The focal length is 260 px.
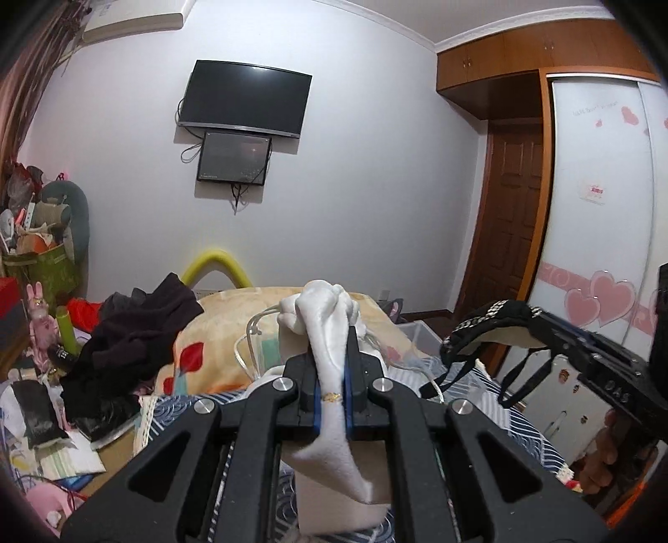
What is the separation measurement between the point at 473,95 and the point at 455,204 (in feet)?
3.19

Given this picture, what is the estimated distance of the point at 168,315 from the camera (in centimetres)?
64.6

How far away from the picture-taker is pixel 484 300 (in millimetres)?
1943

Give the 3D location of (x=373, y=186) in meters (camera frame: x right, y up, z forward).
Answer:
(0.265, 0.563, 1.660)

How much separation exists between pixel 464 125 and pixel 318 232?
1.63 metres

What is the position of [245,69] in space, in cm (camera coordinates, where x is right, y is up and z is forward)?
(-50.4, 113.5, 105.4)

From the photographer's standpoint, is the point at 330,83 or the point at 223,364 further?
the point at 330,83

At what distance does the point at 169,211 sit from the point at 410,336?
1.42 meters

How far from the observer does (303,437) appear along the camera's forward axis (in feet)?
0.23

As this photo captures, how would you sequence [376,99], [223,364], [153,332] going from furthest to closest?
[376,99]
[153,332]
[223,364]

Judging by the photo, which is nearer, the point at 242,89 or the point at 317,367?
the point at 317,367

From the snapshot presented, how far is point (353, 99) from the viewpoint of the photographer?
4.620 ft

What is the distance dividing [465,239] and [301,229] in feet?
5.01

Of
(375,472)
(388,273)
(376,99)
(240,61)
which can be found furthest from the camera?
(388,273)

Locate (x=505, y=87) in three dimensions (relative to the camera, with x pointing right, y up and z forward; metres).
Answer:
(1.168, 1.249, 1.113)

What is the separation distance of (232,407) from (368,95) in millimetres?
1846

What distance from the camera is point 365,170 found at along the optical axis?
1599mm

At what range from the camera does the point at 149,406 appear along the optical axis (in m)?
0.23

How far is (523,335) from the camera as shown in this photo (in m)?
0.15

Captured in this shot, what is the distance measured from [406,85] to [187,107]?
1.50 meters

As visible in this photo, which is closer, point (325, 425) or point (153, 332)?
point (325, 425)

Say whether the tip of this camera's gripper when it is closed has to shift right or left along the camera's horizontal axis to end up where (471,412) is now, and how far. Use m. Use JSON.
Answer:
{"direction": "right", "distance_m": 0.042}

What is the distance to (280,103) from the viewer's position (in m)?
1.21

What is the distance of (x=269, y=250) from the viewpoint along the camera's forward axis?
152.8 cm

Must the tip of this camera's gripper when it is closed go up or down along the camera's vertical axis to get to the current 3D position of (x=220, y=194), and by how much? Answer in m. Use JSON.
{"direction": "up", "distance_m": 0.462}

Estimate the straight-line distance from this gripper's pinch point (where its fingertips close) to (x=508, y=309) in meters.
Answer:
0.14

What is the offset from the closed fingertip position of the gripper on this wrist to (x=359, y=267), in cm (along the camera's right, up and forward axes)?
(17.8, 5.1, 168.4)
